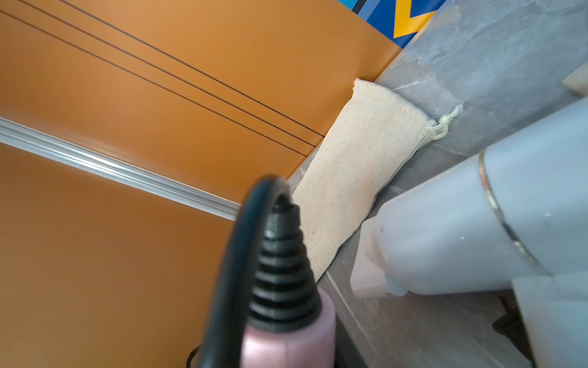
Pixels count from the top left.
Which is closest to the camera between pixel (8, 344) and pixel (324, 340)?
Pixel (324, 340).
Straight-line distance, pixel (134, 161) to pixel (541, 236) in inches?
31.0 inches.
Pixel (324, 340) to pixel (372, 306), how far in inches?
7.5 inches.
How far is pixel (8, 344) away from pixel (71, 0) in inches?
24.2 inches.
In terms of distance to the camera, which is greater: pixel (71, 0) or pixel (151, 205)?
Pixel (151, 205).
How much distance separates the camera from pixel (134, 161) in inches?
25.5 inches.
